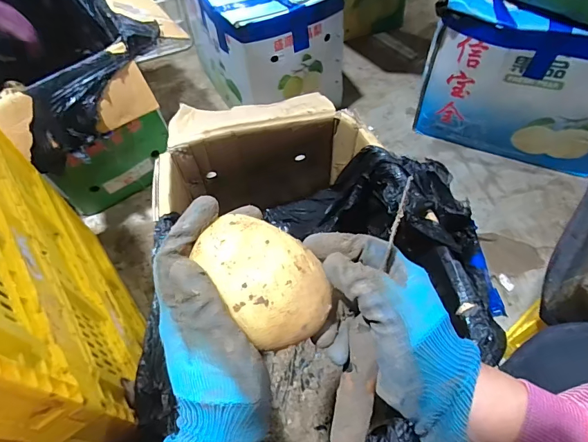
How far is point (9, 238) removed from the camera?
15.66 inches

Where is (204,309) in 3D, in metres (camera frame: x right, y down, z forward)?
(-0.053, 0.052, 0.230)

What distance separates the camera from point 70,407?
297 millimetres

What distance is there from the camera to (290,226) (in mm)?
813

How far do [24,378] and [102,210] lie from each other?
2.773 feet

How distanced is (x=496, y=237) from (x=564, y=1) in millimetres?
488

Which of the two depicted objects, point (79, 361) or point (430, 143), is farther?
point (430, 143)

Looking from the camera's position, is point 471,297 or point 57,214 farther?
point 57,214

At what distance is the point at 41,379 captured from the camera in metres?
0.266

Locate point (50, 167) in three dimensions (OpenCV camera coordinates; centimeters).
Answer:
(-49.8, -11.0, 79.9)

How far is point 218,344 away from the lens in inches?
9.09

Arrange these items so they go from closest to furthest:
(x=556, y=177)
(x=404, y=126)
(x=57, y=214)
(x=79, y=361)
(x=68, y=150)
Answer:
(x=79, y=361), (x=57, y=214), (x=68, y=150), (x=556, y=177), (x=404, y=126)

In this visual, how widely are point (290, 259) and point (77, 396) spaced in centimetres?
20.4

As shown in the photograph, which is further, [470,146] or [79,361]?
[470,146]

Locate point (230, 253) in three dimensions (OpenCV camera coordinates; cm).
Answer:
(-4.0, 2.0, 24.7)

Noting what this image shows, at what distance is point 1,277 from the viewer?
35.0 centimetres

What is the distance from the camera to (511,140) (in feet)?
3.238

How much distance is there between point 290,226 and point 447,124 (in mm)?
558

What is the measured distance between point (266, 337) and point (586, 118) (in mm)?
962

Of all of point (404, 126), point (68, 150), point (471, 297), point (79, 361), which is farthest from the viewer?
point (404, 126)

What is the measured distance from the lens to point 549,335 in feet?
1.110

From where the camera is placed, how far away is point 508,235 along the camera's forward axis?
3.083ft

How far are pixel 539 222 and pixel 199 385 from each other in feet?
3.267
